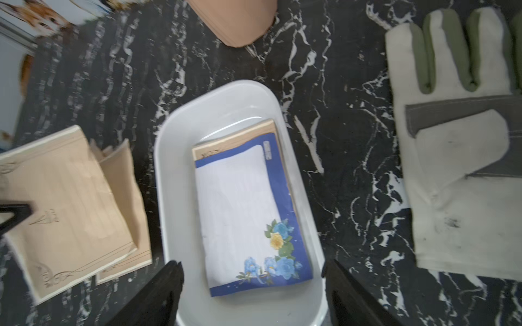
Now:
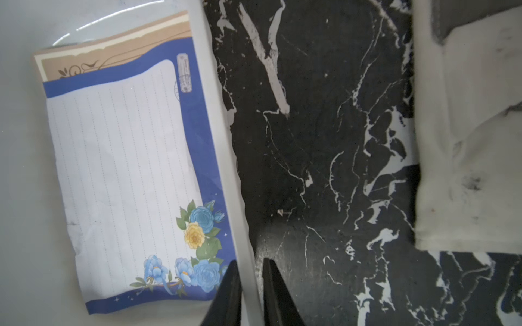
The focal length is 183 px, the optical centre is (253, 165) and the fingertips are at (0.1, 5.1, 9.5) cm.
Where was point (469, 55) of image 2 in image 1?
[432, 144]
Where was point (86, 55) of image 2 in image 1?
[215, 145]
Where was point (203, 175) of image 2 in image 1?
[280, 204]
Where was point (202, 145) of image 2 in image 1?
[279, 187]
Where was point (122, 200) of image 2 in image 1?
[232, 222]
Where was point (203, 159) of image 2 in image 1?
[279, 195]
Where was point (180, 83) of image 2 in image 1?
[266, 155]
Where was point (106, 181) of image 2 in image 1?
[223, 210]
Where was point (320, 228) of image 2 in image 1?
[346, 247]
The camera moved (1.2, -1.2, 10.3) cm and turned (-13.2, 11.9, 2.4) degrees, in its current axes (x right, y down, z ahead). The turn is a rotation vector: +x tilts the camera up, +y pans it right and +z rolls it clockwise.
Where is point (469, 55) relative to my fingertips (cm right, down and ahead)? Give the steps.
Match in image 1: (432, 144)
Lens distortion: small
Without the rotation = (432, 144) rotated by (13.2, -11.9, -2.4) degrees = (375, 100)
Disparity in x = 375 - 469 = -94 px
Pixels from centre = 375 - 253 = 122 px
Depth = (focal length × move right - pixels from centre × move ahead) / disparity = (183 × 1.2 - 122 × 10.3) / (-94) = (219.6 - 1256.6) / (-94) = -1037 / (-94) = 11.0 cm
Right of the camera ≈ 13.1 cm
Down from the camera ≈ -6.2 cm
From the fingertips = (right, down, depth) - fingertips = (13.1, -6.2, 11.0) - (0.1, 5.1, 9.5) = (13.0, -11.3, 1.5) cm
If I closed now, would that point be between the fingertips? no
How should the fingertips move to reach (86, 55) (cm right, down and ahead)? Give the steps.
Match in image 1: (215, 145)
Lens distortion: small
Without the rotation = (215, 145) rotated by (13.2, -11.9, -2.4) degrees = (167, 100)
Disparity in x = 167 - 86 = 81 px
Pixels from centre = 167 - 253 = -86 px
Depth = (focal length × move right - pixels from centre × move ahead) / disparity = (183 × 1.2 - (-86) × 10.3) / 81 = (219.6 - (-885.8)) / 81 = 1105.4 / 81 = 13.6 cm
Right of the camera ≈ -12.5 cm
Down from the camera ≈ -7.7 cm
From the fingertips = (right, down, depth) - fingertips = (-12.5, -7.7, 13.6) - (0.1, 5.1, 9.5) = (-12.6, -12.8, 4.1) cm
If I closed now, would that point be between the fingertips? no
